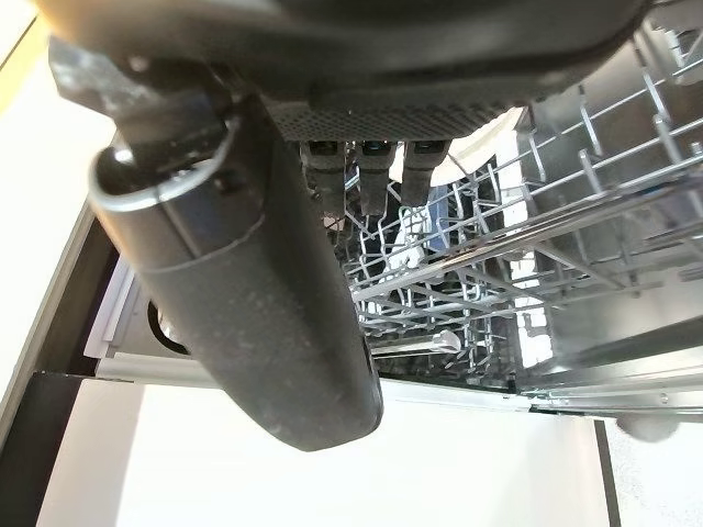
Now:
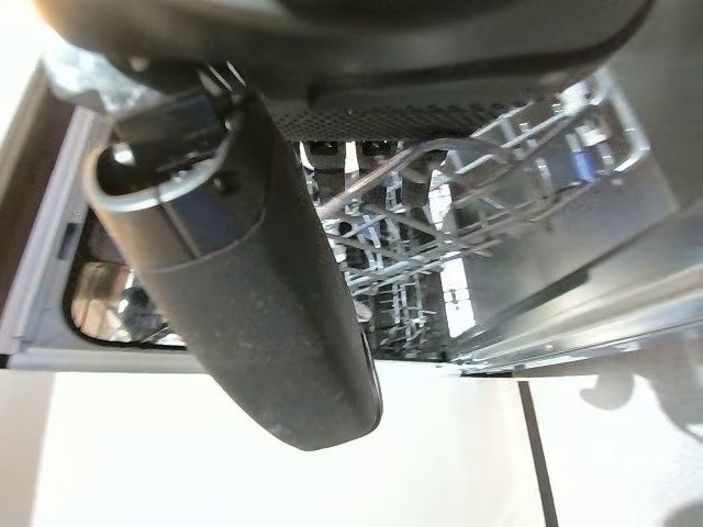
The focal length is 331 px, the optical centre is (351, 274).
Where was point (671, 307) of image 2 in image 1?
out of view
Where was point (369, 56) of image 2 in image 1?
on the gripper
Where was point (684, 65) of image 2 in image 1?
out of view
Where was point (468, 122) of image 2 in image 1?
on the gripper
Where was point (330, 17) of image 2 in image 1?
on the gripper
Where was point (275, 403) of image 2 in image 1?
on the gripper
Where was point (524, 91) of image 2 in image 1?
on the gripper
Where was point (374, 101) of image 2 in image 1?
on the gripper
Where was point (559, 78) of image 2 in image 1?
on the gripper
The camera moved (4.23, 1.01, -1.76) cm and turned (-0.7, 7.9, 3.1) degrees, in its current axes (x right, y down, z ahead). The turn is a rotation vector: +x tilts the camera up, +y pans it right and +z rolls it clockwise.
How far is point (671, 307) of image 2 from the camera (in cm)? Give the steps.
Same point in image 1: out of view, so can't triangulate
Depth by eye: about 20.3 cm
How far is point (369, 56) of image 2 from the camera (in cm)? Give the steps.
Same point in image 1: it moves with the camera, so can't triangulate
Depth by eye: about 5.0 cm
